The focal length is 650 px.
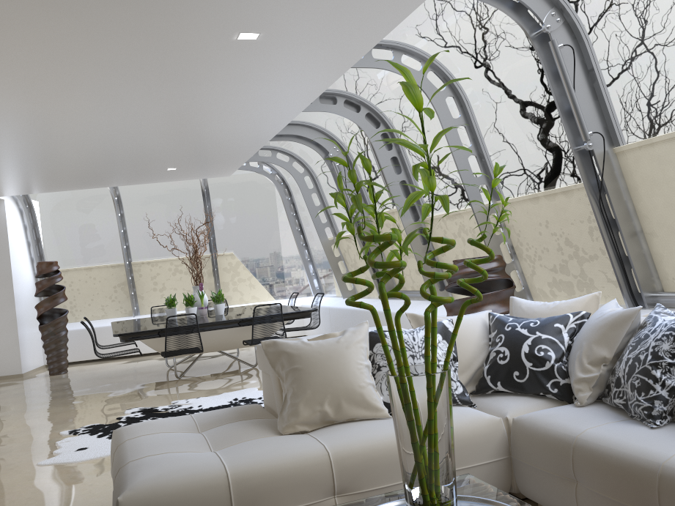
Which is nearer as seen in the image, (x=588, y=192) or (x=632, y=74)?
(x=632, y=74)

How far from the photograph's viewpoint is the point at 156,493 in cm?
264

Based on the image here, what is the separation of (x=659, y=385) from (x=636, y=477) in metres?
0.48

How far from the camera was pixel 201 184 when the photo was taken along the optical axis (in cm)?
1165

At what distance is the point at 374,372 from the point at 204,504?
3.89 ft

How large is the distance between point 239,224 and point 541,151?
7443 millimetres

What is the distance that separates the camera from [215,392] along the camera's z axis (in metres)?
7.32

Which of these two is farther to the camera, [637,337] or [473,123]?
[473,123]

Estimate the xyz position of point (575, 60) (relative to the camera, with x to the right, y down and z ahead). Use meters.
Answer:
(1.70, -1.37, 4.65)

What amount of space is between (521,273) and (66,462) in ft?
14.2

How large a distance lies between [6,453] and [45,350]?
5.22 metres

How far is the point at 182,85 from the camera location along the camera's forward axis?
5.40m

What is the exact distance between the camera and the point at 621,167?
4.68 m

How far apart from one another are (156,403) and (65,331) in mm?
4205

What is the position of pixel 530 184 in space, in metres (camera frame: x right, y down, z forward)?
(1.71, -0.61, 5.78)

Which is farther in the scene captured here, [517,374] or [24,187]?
[24,187]

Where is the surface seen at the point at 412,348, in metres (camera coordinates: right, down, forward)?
(0.41, 0.52, 3.51)

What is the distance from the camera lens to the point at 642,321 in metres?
3.34

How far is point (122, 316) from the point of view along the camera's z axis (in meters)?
12.1

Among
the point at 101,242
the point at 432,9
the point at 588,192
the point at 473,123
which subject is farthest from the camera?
the point at 101,242

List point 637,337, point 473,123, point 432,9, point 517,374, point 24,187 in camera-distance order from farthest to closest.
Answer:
point 24,187 → point 473,123 → point 432,9 → point 517,374 → point 637,337

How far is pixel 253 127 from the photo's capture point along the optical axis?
7242 mm

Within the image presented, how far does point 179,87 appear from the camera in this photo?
5456 millimetres
